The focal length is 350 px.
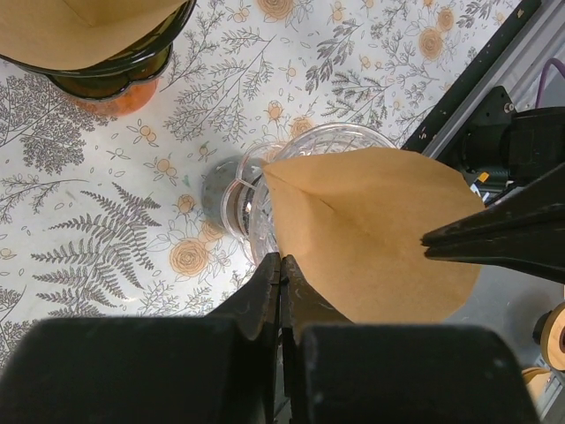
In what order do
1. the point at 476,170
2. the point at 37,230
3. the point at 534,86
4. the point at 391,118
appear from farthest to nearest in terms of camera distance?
the point at 534,86, the point at 476,170, the point at 391,118, the point at 37,230

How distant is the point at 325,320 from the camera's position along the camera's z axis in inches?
3.10

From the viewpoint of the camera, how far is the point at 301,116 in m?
0.392

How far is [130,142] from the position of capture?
12.92 inches

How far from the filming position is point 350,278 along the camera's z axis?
6.98 inches

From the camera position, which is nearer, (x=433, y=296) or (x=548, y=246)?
(x=548, y=246)

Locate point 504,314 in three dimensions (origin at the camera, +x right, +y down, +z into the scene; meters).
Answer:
(0.372, 0.166, 0.574)

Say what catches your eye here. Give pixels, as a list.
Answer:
- dripper (243, 208)

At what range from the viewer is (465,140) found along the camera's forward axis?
0.477m

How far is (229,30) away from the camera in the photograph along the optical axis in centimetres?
34.9

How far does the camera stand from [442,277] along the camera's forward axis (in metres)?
0.178

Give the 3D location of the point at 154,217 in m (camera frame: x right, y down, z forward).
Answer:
(-0.130, 0.002, 0.346)

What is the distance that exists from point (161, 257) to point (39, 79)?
191 mm

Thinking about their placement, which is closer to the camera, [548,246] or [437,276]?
[548,246]

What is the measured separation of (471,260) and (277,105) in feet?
0.961

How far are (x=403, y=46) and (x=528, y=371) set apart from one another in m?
0.596

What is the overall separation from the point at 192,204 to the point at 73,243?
0.115 m

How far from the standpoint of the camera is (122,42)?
4.95 inches
